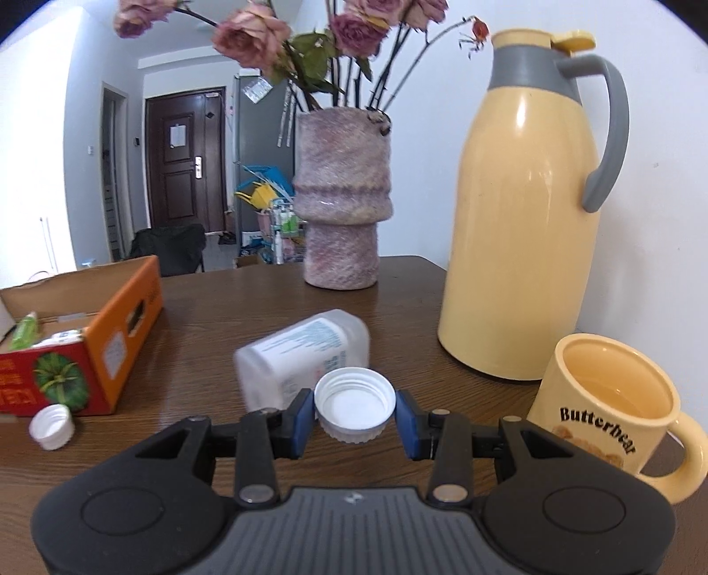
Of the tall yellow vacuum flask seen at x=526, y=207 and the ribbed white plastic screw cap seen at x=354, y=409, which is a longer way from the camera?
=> the tall yellow vacuum flask
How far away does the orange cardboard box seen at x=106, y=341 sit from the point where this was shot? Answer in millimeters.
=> about 212 millimeters
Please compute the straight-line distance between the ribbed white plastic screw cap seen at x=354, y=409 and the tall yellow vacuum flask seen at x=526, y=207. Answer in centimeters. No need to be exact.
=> about 19 centimeters
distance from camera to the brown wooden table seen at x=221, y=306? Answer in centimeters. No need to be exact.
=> about 40 centimeters
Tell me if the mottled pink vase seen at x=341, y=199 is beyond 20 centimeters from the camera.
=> yes
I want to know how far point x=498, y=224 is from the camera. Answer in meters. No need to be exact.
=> about 0.23 meters
